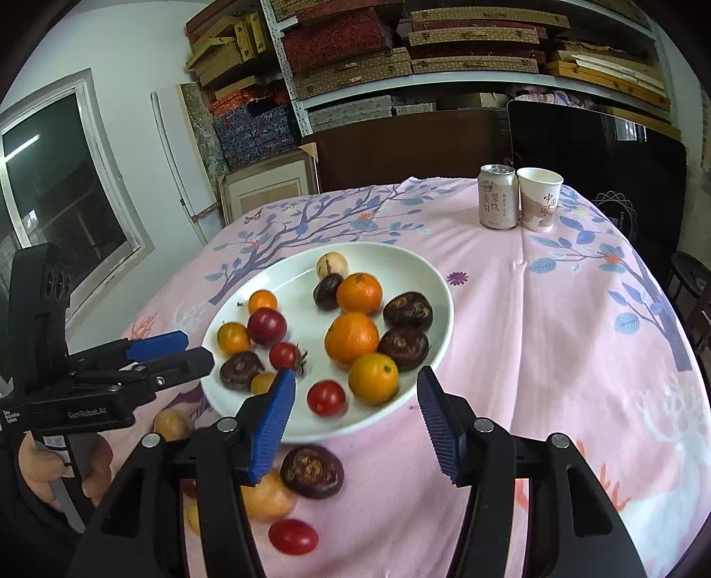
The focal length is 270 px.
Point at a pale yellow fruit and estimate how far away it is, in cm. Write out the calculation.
Location: (332, 262)
Endpoints: (317, 265), (347, 264)
Apparent span = √((347 − 317)² + (265 − 264)²) = 30 px
Real span ≈ 3.6 cm
Depth = focal length × real span / apparent span = 270 × 3.6 / 30 = 32.4 cm
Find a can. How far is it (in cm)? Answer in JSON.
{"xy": [497, 181], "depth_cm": 32.2}
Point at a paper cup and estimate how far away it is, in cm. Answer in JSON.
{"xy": [539, 185], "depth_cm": 28.7}
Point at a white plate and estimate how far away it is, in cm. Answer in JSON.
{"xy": [401, 271], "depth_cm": 30.2}
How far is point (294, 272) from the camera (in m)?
0.354
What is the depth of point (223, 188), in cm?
136.1
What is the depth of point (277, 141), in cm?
124.7
